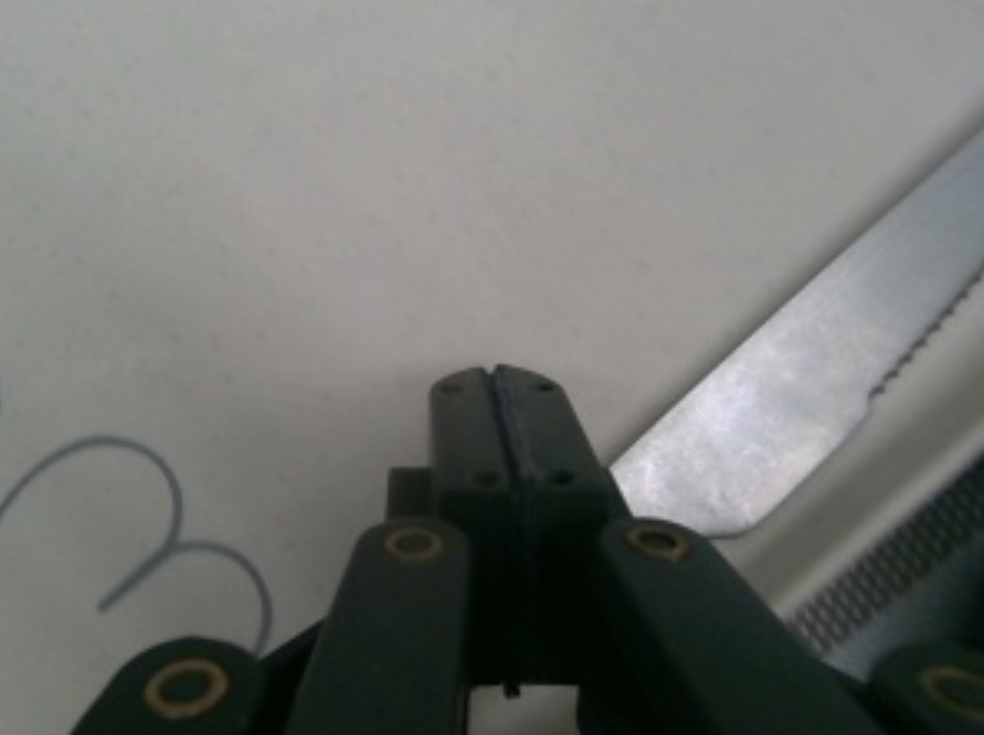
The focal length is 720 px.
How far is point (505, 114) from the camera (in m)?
0.116
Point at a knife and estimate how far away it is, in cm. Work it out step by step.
Pixel: (766, 415)
Edge pixels: (859, 238), (939, 322)
Size in pixels = sqrt((939 - 859)^2 + (322 - 238)^2) = 116 px
Actual size ≈ 1.7 cm
Distance = focal length * actual size / size in pixels = 720 * 1.7 / 116 = 10.6 cm
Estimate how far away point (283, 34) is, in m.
0.120
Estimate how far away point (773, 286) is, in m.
0.111
